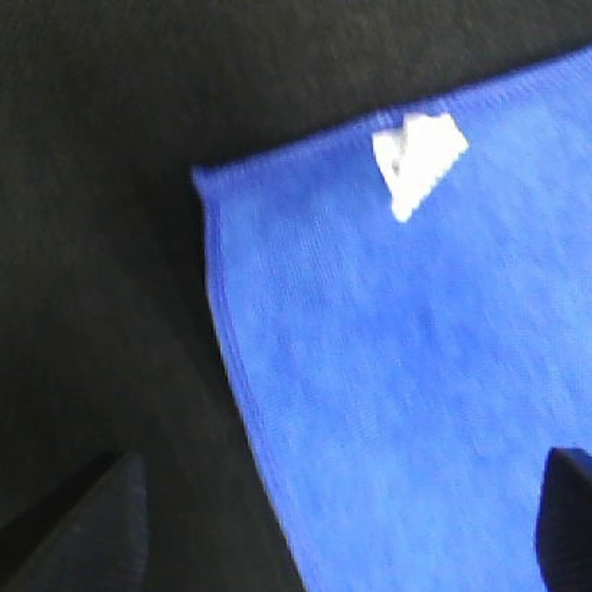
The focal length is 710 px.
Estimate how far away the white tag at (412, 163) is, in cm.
21.1
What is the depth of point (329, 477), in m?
0.20
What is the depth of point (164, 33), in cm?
18.3
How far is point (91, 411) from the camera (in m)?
0.18
